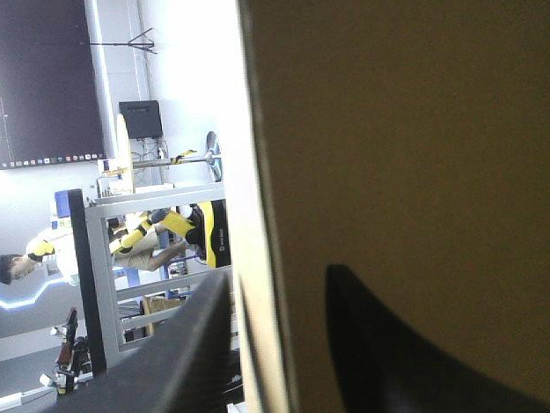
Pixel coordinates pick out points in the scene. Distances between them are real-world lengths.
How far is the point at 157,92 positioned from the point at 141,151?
0.79m

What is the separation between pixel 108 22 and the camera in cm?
485.1

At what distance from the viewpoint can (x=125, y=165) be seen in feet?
10.76

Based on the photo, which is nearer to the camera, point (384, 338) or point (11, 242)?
point (384, 338)

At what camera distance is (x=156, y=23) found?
4859 millimetres

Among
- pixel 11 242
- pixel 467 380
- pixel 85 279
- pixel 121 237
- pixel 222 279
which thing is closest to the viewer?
pixel 467 380

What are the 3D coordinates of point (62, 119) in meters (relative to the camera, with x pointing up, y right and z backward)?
(0.921, -2.241, -4.572)

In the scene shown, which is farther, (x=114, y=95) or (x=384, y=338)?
(x=114, y=95)

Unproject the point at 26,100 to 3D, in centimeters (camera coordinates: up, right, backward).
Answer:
(108.4, -253.6, -443.7)

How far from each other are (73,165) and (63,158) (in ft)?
0.39

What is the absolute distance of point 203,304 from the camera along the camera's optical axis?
0.315 feet

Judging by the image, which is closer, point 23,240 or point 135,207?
point 135,207

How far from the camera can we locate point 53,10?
4576 millimetres

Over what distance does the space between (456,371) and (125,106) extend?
5148 mm

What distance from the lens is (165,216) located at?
10.368 ft

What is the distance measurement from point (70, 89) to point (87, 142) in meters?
0.59

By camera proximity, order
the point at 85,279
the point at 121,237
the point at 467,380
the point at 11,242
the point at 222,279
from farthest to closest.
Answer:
the point at 11,242
the point at 121,237
the point at 85,279
the point at 222,279
the point at 467,380

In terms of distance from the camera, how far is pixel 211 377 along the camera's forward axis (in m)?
0.08

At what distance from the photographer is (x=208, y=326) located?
8.8 centimetres

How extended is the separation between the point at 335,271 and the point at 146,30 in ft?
18.29

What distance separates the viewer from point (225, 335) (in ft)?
0.32

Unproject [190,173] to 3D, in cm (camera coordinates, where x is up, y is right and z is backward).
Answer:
(31.9, -82.6, -423.6)

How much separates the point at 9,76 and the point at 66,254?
3.24 metres
